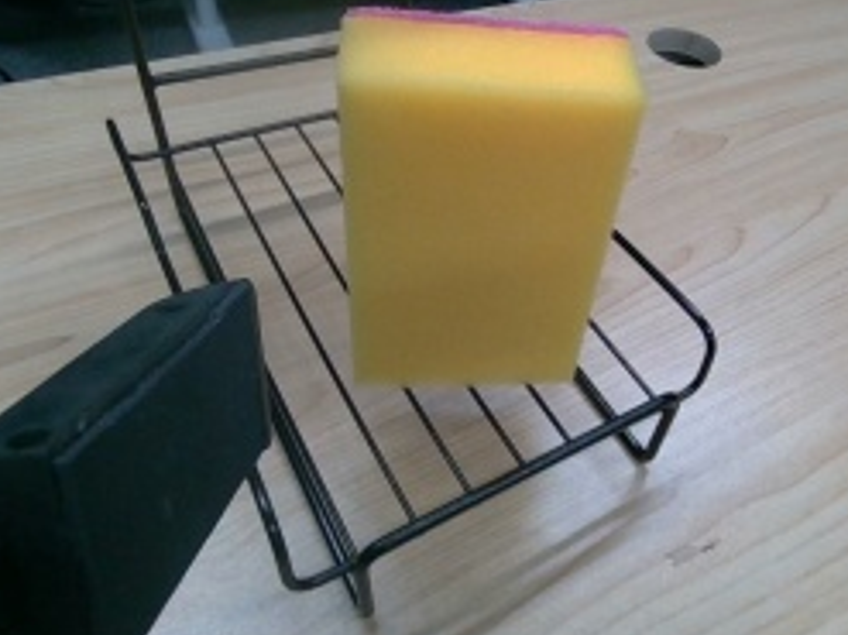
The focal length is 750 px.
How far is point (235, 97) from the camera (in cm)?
38.4
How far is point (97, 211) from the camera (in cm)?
31.5
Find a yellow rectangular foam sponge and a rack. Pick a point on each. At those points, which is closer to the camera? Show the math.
Yellow rectangular foam sponge: pixel (489, 104), depth: about 16.5 cm
Rack: pixel (396, 454), depth: about 25.6 cm
Depths: 16.5 < 25.6
Answer: yellow rectangular foam sponge
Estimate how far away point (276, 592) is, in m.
0.22
